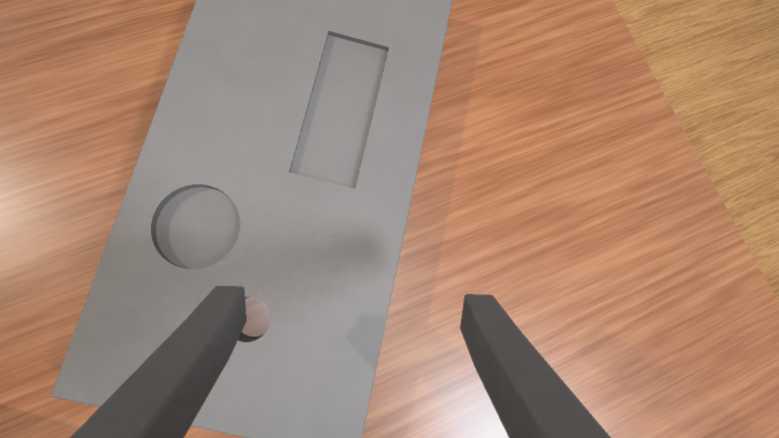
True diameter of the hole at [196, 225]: 1.3 inches
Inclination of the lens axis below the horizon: 76°
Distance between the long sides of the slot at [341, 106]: 1.1 inches
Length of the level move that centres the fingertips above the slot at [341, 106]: 3.2 inches
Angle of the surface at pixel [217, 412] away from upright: 90°
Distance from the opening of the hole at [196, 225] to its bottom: 0.2 inches
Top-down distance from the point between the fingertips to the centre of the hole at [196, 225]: 2.6 inches
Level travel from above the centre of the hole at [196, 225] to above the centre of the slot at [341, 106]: 3.0 inches
